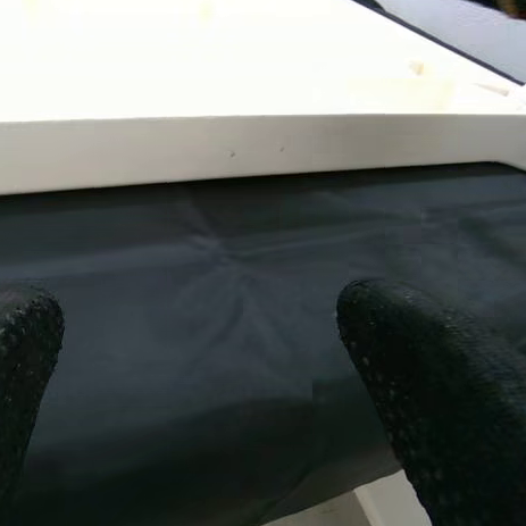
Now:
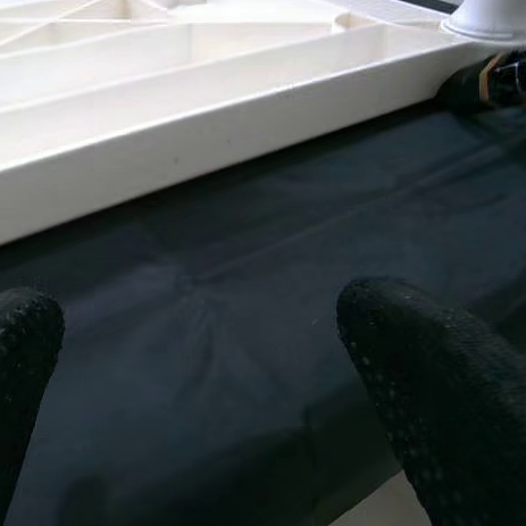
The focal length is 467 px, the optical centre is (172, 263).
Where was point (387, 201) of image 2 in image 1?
[422, 229]
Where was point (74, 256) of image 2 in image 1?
[123, 210]
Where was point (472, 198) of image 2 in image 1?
[503, 244]
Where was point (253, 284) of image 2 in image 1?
[285, 271]
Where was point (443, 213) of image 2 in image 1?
[473, 250]
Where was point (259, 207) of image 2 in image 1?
[301, 208]
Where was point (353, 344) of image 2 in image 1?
on the gripper
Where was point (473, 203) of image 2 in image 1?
[503, 249]
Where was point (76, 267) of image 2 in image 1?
[124, 220]
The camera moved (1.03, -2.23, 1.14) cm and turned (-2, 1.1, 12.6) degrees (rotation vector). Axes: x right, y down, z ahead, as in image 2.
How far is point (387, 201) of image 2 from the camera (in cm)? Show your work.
Match in image 1: (422, 229)
Lens distortion: small
Corrected for the turn = (422, 229) rotated by (2, -1.1, -12.6) degrees = (397, 161)
Shift in y = 161 - 201 = -40 px
Pixels from centre = 161 - 263 = -102 px
Depth = (focal length * move down - pixels from centre * move ahead) / shift = (467 * (-2.23) - (-102) * 1.14) / (-40) = (-1041.41 - (-116.28)) / (-40) = -925.13 / (-40) = 23.1 cm
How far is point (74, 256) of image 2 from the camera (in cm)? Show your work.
Match in image 1: (123, 210)
Lens distortion: small
Corrected for the turn = (123, 210) rotated by (2, -1.1, -12.6) degrees = (102, 206)
Shift in y = 206 - 256 = -50 px
Pixels from centre = 206 - 263 = -57 px
Depth = (focal length * move down - pixels from centre * move ahead) / shift = (467 * (-2.23) - (-57) * 1.14) / (-50) = (-1041.41 - (-64.98)) / (-50) = -976.43 / (-50) = 19.5 cm
